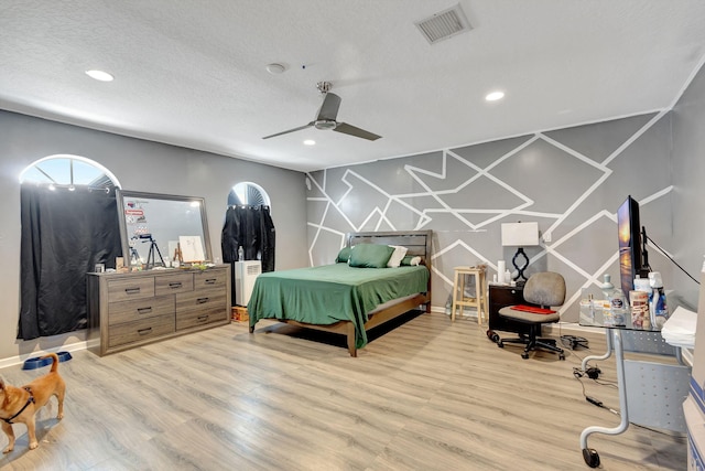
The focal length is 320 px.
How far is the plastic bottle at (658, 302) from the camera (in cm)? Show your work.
Endpoints: (656, 271), (660, 327)
Real size ≈ 30.4 cm
Size in the image = √((660 - 656)² + (327 - 271)²) = 56 px
Distance from the camera = focal length × real size / size in the image = 320 × 30.4 / 56 = 173.7 cm
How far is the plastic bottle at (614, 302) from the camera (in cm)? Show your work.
Endpoints: (608, 274), (617, 326)
Real size ≈ 31.1 cm
Size in the image = √((617 - 608)² + (326 - 274)²) = 53 px
Distance from the camera = focal length × real size / size in the image = 320 × 31.1 / 53 = 187.8 cm
